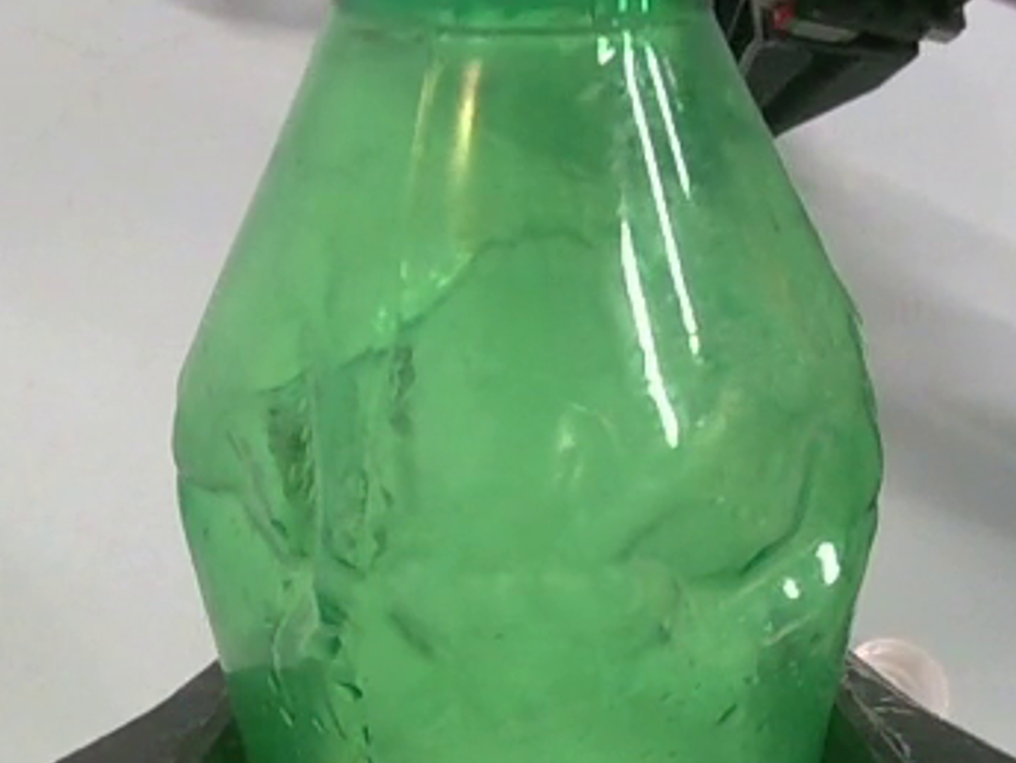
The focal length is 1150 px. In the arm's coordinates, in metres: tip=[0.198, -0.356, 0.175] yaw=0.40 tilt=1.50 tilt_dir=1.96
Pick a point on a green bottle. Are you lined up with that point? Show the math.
Green bottle: pixel (528, 434)
Spot straight below the gripper: (546, 646)
Gap right in the image ≈ -0.008 m
Gap up in the image ≈ -0.022 m, after correcting for the viewing angle (in raw pixels, the point is above the landing spot)
Image right, in the arm's axes = (cos(yaw), sin(yaw)) = (cos(0.40), sin(0.40)) = (0.921, 0.389)
Image up, in the arm's axes = (-sin(yaw), cos(yaw)) = (-0.389, 0.921)
Move = gap right · image right + gap up · image up = -0.008 · (0.921, 0.389) + (-0.022) · (-0.389, 0.921) = (0.001, -0.023) m
New position = tip + move = (0.198, -0.356) + (0.001, -0.023) = (0.199, -0.379) m
Length of the move = √(0.001² + (-0.023)²) = 0.023 m
Lined up (within 0.02 m)? 0.023 ≥ 0.02, so no
